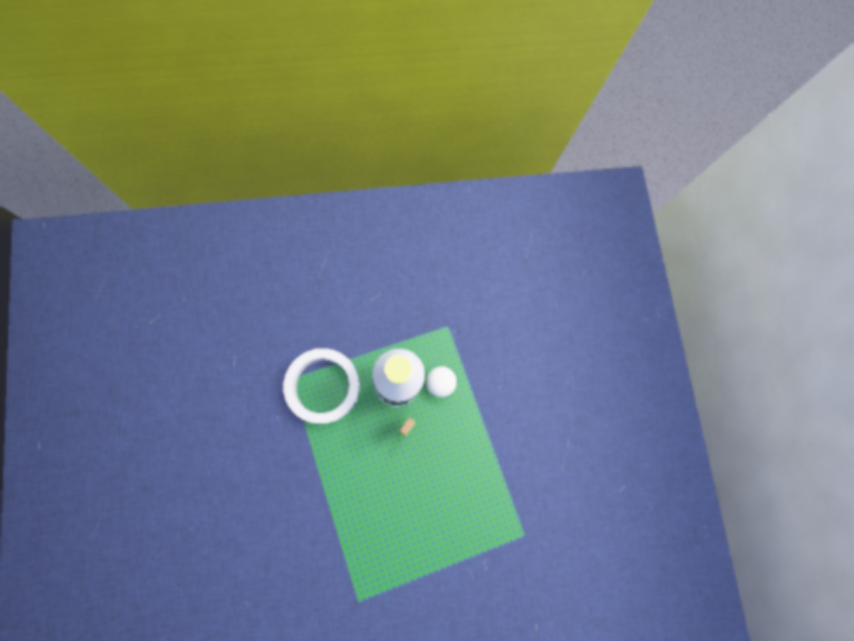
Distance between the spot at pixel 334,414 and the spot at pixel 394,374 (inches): 6.7
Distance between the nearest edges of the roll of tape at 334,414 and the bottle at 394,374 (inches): 0.9
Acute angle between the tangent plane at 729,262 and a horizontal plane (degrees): 90
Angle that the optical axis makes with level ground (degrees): 77
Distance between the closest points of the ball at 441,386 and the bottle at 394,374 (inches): 0.4
